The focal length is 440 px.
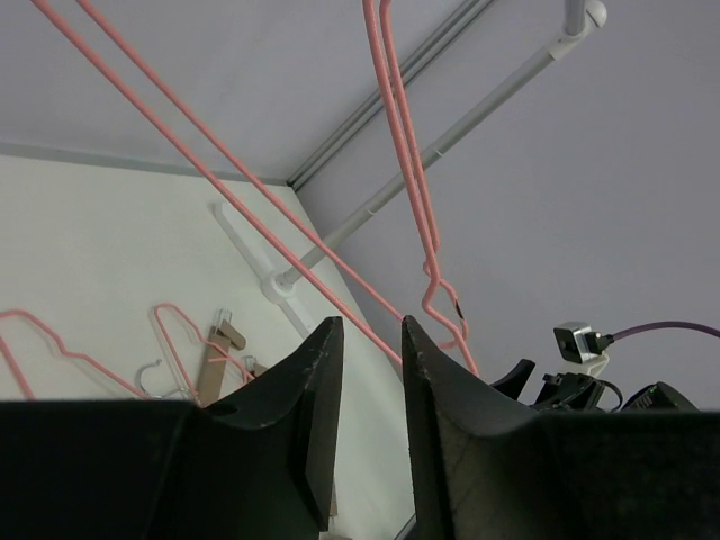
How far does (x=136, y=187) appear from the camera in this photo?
692 millimetres

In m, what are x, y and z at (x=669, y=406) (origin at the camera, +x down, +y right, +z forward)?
(0.132, 0.295, 0.421)

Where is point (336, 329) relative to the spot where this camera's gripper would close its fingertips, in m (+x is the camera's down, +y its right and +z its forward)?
(-0.002, -0.010, -0.018)

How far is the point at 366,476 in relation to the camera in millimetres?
710

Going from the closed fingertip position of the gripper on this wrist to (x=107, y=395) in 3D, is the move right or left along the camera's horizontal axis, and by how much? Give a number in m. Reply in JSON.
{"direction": "left", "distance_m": 0.293}

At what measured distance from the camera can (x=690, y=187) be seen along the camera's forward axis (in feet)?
2.285

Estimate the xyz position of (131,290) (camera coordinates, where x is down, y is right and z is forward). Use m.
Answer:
(0.027, -0.315, 0.586)

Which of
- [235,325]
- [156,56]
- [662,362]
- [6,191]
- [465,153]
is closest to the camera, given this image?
[6,191]

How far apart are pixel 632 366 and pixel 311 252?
59.7 cm

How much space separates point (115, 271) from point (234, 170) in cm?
38.8

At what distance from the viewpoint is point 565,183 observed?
786mm

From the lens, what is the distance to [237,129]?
0.808 meters

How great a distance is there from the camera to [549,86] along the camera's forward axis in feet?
2.569

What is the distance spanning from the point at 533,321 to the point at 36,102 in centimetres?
85.2

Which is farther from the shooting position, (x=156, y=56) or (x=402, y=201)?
(x=402, y=201)

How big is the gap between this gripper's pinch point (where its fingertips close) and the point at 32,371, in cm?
47.1

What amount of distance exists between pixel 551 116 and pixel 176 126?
0.653m

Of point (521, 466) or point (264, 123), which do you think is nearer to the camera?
point (521, 466)

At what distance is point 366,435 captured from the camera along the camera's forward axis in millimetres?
762

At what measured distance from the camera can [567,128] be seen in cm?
77.5

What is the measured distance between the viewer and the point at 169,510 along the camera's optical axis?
32 mm

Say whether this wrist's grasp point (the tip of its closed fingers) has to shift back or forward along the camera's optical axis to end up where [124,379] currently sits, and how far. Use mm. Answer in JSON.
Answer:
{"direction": "forward", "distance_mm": 367}

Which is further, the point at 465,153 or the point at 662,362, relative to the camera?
the point at 465,153

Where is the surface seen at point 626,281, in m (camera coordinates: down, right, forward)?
(0.019, 0.450, 0.754)

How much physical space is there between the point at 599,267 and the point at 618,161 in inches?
7.21

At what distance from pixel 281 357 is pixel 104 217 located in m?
0.334

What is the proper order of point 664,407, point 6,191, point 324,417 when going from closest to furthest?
1. point 324,417
2. point 664,407
3. point 6,191
